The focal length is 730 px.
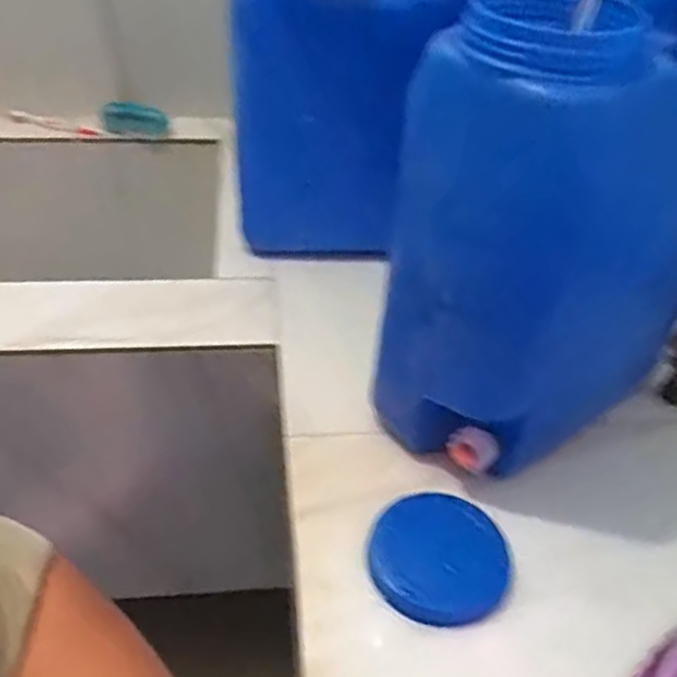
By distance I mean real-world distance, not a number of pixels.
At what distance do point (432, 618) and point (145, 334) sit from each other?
1.461 ft

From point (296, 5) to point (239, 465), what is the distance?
1.879 feet

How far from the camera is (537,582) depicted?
2.009ft

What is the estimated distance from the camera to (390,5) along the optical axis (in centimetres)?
78.9

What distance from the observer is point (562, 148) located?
0.534 m

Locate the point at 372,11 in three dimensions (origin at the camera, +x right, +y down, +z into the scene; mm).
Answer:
(37, -356, 794)

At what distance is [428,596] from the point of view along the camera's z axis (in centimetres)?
59.8

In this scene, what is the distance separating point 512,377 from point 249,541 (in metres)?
0.610

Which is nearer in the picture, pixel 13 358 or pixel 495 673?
pixel 495 673

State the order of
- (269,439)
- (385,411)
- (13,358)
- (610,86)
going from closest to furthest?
(610,86) → (385,411) → (13,358) → (269,439)

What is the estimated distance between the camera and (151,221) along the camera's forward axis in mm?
1198

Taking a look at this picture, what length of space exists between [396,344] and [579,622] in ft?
0.890

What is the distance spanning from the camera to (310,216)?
36.22 inches

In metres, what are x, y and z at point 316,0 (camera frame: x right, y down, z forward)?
(-0.025, -0.375, 0.805)

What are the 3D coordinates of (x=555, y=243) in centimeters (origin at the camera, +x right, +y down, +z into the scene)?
(16.8, -7.3, 56.8)

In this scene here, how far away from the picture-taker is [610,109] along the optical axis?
1.711ft

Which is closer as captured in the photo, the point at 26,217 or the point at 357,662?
the point at 357,662

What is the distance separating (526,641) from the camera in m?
0.574

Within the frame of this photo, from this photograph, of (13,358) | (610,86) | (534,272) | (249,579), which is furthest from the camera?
(249,579)

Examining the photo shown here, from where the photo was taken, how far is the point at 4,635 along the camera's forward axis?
27.1 cm

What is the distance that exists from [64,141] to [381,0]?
66.8cm

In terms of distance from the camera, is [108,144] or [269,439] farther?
[108,144]

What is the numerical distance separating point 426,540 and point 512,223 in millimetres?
279
